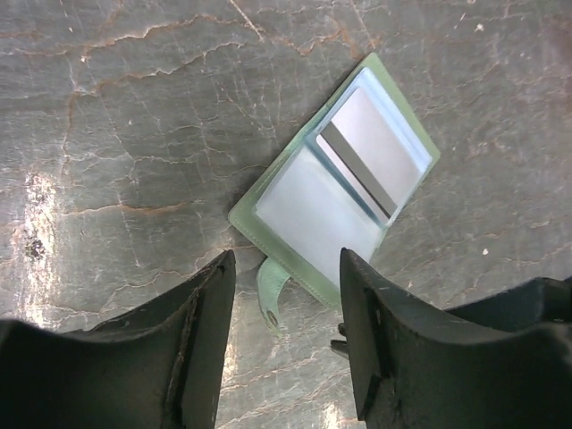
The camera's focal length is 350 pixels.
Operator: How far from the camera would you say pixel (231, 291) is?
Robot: 13.9 centimeters
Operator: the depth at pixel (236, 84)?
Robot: 21.4 centimeters
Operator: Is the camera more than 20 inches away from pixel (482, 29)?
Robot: nope
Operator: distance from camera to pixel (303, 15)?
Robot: 23.0 centimeters
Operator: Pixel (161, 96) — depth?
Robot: 19.6 centimeters
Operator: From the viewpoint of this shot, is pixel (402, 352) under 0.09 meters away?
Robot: yep
